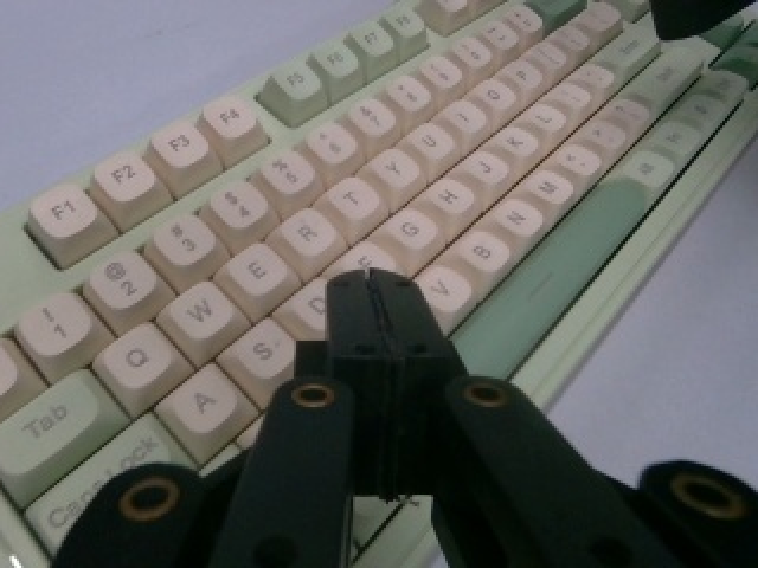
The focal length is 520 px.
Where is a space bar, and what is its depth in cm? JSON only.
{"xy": [536, 292], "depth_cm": 14.3}
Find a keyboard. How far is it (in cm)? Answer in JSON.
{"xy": [489, 147], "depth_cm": 17.5}
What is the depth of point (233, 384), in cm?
12.4
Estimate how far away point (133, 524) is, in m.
0.055
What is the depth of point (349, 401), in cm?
6.8
